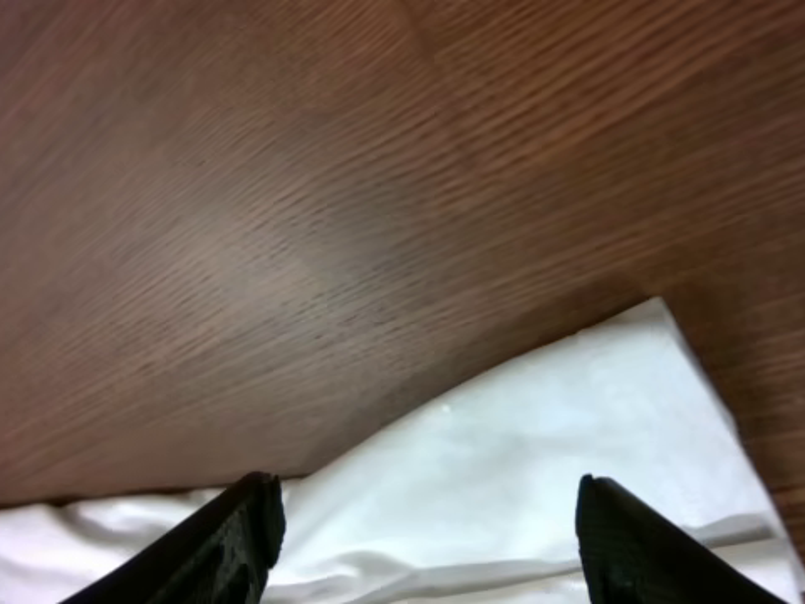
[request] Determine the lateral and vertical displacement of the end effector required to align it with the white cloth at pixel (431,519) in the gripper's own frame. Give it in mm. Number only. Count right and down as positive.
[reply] [1, 86]
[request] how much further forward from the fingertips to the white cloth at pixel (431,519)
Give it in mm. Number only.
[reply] 78
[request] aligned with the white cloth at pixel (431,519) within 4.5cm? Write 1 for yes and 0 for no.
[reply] 0
